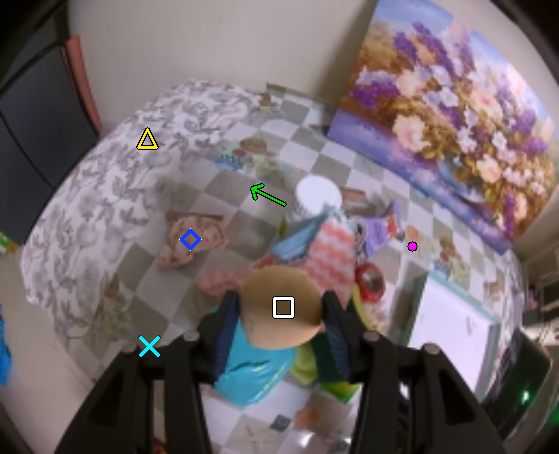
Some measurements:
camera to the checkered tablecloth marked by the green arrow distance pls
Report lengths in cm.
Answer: ~32.7 cm
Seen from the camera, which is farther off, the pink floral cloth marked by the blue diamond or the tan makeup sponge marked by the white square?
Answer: the pink floral cloth
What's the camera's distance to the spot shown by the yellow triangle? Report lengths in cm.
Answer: ~35.7 cm
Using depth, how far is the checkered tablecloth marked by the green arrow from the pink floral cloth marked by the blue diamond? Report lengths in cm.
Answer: ~13.2 cm
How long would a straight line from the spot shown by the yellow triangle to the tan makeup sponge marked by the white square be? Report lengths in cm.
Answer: ~45.1 cm
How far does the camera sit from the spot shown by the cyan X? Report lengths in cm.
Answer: ~21.4 cm
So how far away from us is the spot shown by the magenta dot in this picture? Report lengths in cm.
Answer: ~31.9 cm
